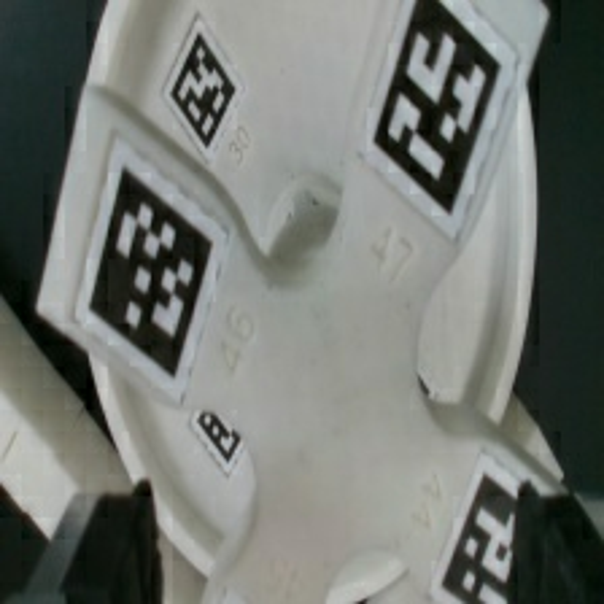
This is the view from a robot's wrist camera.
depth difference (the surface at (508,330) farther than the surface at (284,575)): 0.10 metres
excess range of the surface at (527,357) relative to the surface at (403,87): 0.13 metres
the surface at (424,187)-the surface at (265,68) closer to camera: The surface at (424,187)
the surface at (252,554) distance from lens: 0.10 metres
